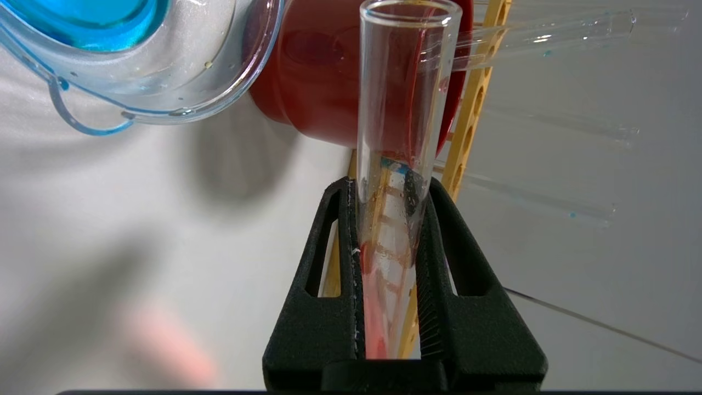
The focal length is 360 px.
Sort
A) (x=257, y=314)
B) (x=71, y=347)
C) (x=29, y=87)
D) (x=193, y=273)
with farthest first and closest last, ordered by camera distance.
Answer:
(x=257, y=314) → (x=193, y=273) → (x=71, y=347) → (x=29, y=87)

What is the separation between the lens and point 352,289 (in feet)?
0.308

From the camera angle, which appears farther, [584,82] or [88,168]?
[584,82]

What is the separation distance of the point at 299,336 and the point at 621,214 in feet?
1.487

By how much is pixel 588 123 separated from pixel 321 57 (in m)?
0.393

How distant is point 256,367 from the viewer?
26.4 centimetres

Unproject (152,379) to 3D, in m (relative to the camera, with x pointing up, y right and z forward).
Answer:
(-0.087, -0.099, 0.173)

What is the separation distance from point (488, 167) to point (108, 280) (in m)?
0.428

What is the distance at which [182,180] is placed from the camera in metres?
0.158

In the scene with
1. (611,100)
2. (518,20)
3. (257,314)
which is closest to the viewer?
(257,314)

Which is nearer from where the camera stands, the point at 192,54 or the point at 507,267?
the point at 192,54

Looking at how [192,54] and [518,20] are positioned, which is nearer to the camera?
[192,54]

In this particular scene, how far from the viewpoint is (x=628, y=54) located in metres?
0.391

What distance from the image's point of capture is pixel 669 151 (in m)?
0.382

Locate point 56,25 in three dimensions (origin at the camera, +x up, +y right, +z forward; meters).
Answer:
(0.051, -0.087, 0.103)

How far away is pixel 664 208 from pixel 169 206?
0.480 meters

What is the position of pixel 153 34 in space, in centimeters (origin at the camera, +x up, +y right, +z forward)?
(6.1, -7.3, 12.9)

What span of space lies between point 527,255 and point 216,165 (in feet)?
1.334

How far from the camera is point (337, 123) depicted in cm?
15.8

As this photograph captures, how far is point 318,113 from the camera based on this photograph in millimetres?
158

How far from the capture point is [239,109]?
176mm

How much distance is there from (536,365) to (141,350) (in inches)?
6.53

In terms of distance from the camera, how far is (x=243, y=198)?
198 millimetres
